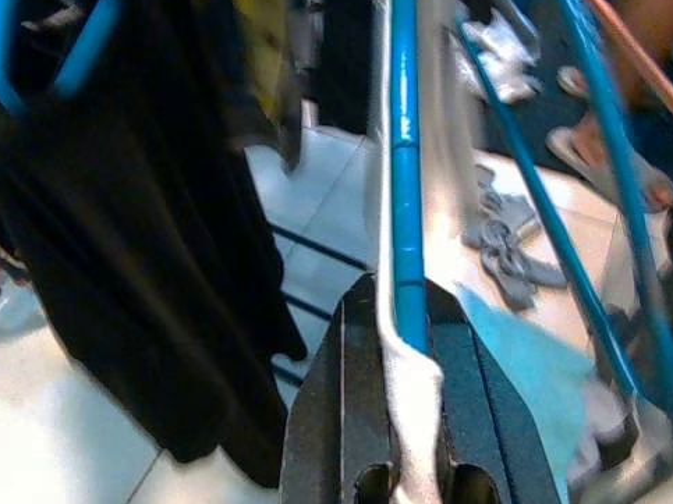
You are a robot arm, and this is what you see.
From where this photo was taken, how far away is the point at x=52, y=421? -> Roughly 907 millimeters.
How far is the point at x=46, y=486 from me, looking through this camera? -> 856 millimeters or so.
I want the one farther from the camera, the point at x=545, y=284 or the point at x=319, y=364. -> The point at x=545, y=284 is further.
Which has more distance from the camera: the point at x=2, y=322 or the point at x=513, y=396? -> That would be the point at x=2, y=322.
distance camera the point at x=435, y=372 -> 74 millimeters.
